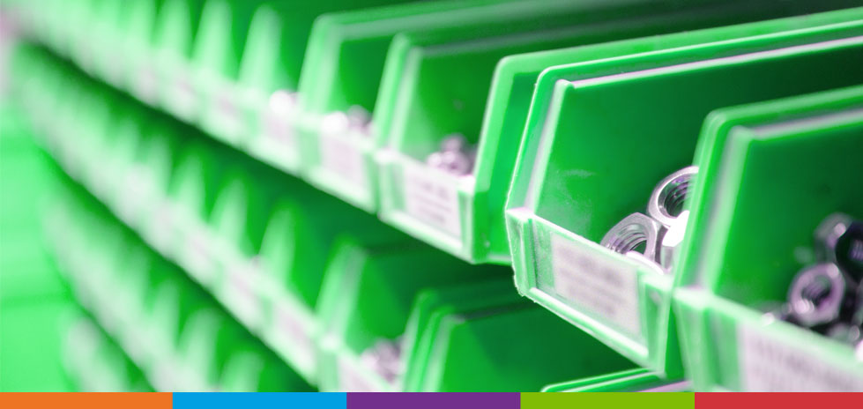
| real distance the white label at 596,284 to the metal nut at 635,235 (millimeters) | 39 |
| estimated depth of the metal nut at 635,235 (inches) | 26.9 |
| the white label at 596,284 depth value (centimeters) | 65.5 |
